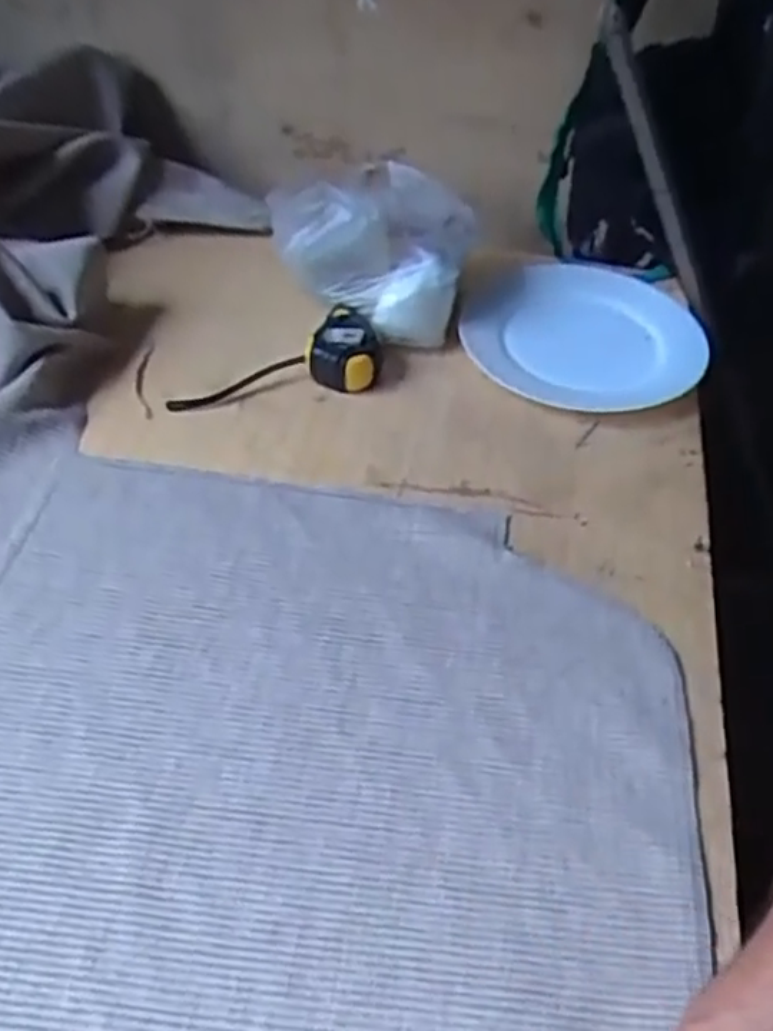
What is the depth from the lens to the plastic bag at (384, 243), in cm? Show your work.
Opposite edges: (272, 233), (477, 233)
Real span across the view ≈ 20.5 cm
Span in pixels = 477 - 272 = 205 px
Focal length ≈ 900 px
Depth = focal length · real span / span in pixels = 900 · 20.5 / 205 = 90.0 cm
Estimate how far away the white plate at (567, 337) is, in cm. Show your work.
Opposite edges: (458, 321), (710, 356)
Real span across the view ≈ 25.6 cm
Span in pixels = √((710 - 458)² + (356 - 321)²) = 254 px
Depth = focal length · real span / span in pixels = 900 · 25.6 / 254 = 90.7 cm
